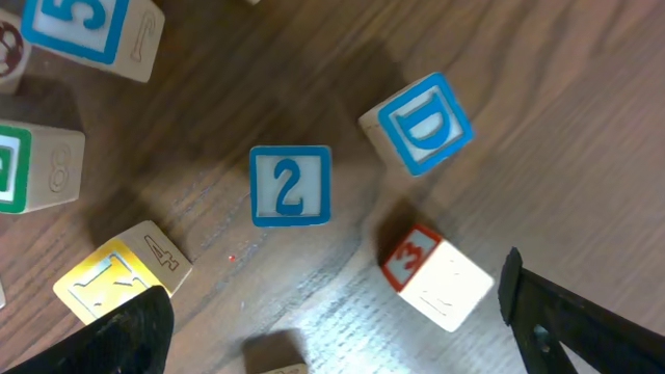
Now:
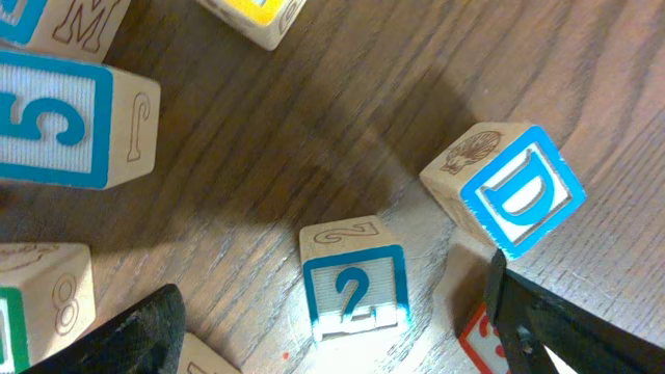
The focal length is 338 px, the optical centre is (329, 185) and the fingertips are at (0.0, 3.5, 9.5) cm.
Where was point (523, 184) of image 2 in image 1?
[426, 116]
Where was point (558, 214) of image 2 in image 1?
[452, 145]
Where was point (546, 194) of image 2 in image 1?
[443, 128]
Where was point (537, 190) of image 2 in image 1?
[437, 123]
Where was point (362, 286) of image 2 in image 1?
[294, 176]
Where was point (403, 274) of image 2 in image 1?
[327, 173]
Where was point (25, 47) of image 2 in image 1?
out of view
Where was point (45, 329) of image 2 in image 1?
[42, 175]
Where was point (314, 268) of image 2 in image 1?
[259, 154]
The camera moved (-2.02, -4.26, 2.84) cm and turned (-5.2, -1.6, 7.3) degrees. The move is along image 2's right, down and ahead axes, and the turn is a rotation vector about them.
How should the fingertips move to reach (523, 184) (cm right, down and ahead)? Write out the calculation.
In image 1: (426, 116)
Lens distortion: small
Corrected for the turn = (426, 116) rotated by (5.2, 1.6, -7.3) degrees = (427, 70)
Parallax in y = 70 - 184 = -114 px
Pixels from centre = 70 - 185 = -115 px
Depth = (focal length * move down - pixels from centre * move ahead) / parallax = (338 * (-4.26) - (-115) * 2.84) / (-114) = (-1439.88 - (-326.6)) / (-114) = -1113.28 / (-114) = 9.8 cm
Right of the camera = (x - centre x) * depth / focal length = (523 - 329) * 9.8 / 338 = 5.6 cm
Down from the camera = (y - centre y) * depth / focal length = (184 - 185) * 9.8 / 338 = 0.0 cm
Offset = (right, down, depth) - fingertips = (5.6, 0.0, 9.8) - (0.0, 3.5, 9.5) = (5.6, -3.5, 0.3) cm
Between the fingers? no
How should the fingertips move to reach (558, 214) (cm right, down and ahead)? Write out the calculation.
In image 1: (452, 145)
Lens distortion: small
Corrected for the turn = (452, 145) rotated by (5.2, 1.6, -7.3) degrees = (457, 96)
Parallax in y = 96 - 214 = -118 px
Pixels from centre = 96 - 185 = -89 px
Depth = (focal length * move down - pixels from centre * move ahead) / parallax = (338 * (-4.26) - (-89) * 2.84) / (-118) = (-1439.88 - (-252.76)) / (-118) = -1187.12 / (-118) = 10.1 cm
Right of the camera = (x - centre x) * depth / focal length = (558 - 329) * 10.1 / 338 = 6.8 cm
Down from the camera = (y - centre y) * depth / focal length = (214 - 185) * 10.1 / 338 = 0.9 cm
Offset = (right, down, depth) - fingertips = (6.8, 0.9, 10.1) - (0.0, 3.5, 9.5) = (6.8, -2.6, 0.6) cm
Between the fingers? no
